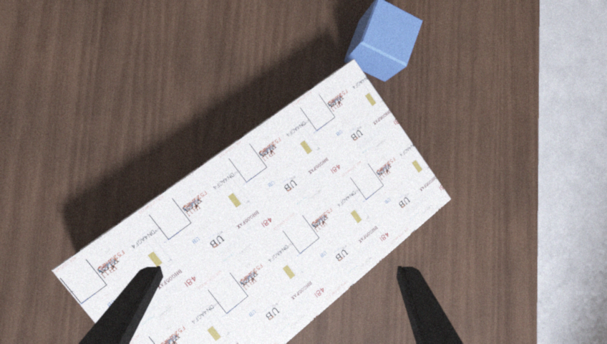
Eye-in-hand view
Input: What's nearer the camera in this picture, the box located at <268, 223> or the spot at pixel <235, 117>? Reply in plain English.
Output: The closer one is the box located at <268, 223>.
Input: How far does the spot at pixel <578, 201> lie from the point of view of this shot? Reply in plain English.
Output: I'd estimate 114.1 centimetres.
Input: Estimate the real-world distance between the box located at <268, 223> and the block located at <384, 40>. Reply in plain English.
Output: Estimated: 14.8 centimetres.
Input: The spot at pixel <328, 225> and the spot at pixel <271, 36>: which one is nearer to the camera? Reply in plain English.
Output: It's the spot at pixel <328, 225>.
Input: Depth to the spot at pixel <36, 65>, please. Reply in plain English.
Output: 22.9 centimetres, roughly.
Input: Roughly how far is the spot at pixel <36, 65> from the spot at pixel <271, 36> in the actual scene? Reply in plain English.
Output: Straight line: 15.9 centimetres.
